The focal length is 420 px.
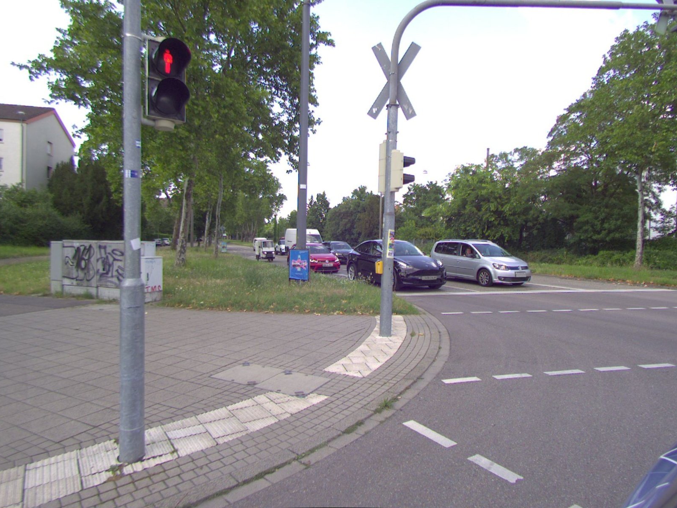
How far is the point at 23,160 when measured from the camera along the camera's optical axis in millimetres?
42545

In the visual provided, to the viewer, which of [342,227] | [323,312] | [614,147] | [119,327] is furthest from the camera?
[342,227]

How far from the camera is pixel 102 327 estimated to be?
7.19m

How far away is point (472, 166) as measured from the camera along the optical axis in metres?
40.1

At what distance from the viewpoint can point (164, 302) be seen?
380 inches

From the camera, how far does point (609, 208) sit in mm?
29250

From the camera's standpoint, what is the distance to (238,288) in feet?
38.0

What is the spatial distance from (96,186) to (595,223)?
49.6 metres

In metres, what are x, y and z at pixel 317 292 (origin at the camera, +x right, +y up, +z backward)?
(-0.52, -0.94, -10.52)

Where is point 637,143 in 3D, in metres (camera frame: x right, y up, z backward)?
(15.95, 5.67, -22.46)

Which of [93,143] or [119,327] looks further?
[93,143]

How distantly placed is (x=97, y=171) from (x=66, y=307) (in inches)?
1778

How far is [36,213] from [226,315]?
3724 cm

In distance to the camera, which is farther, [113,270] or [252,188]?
[252,188]

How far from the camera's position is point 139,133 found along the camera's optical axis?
9.63 feet

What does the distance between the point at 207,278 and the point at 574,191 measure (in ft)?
94.6

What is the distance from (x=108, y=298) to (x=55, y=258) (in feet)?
6.60

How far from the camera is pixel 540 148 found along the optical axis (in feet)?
111

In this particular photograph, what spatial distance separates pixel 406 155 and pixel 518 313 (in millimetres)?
4787

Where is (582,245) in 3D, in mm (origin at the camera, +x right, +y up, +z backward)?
(20511, 702, -35370)

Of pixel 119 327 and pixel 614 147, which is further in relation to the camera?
pixel 614 147

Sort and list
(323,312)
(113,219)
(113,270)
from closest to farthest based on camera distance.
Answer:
(323,312)
(113,270)
(113,219)

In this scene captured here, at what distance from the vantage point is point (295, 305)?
367 inches
